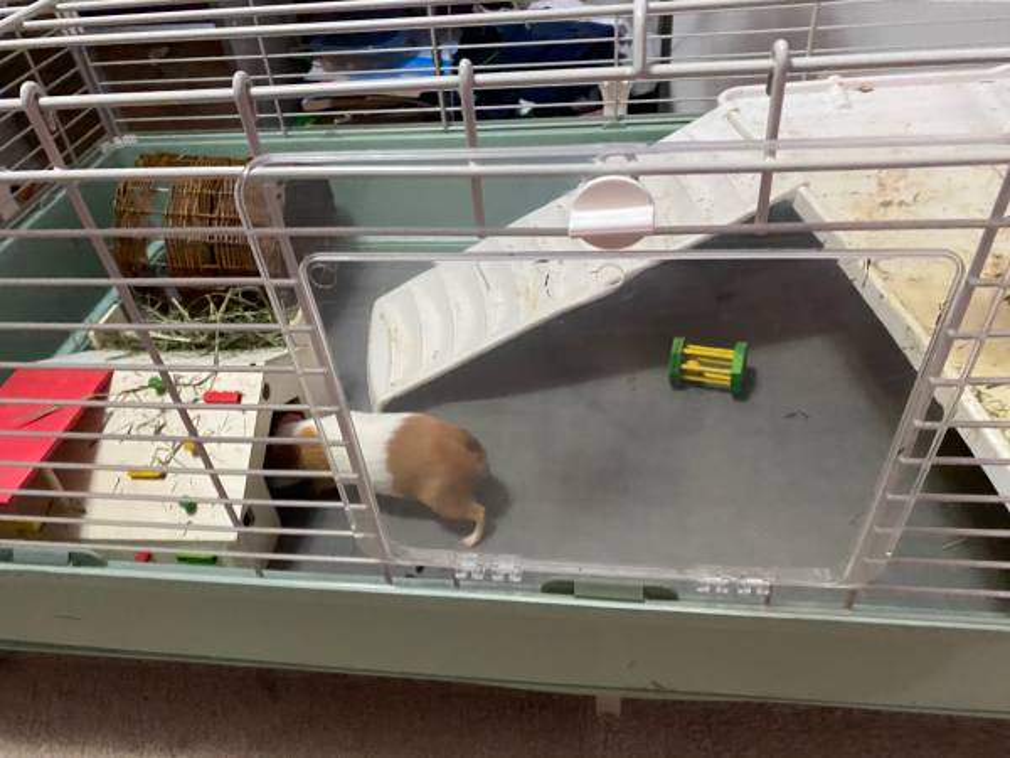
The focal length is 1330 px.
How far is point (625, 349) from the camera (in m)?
1.336
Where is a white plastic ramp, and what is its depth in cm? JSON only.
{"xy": [537, 287], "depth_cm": 133.7}
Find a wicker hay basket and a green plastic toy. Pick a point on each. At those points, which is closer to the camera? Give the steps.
Wicker hay basket: at (189, 214), depth ≈ 154.3 cm
Green plastic toy: at (707, 366), depth ≈ 133.1 cm
Depths: 133.1 < 154.3
Closer: green plastic toy
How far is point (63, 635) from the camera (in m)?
1.263
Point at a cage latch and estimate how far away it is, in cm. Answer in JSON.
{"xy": [611, 213], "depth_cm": 91.6}
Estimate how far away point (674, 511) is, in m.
1.244
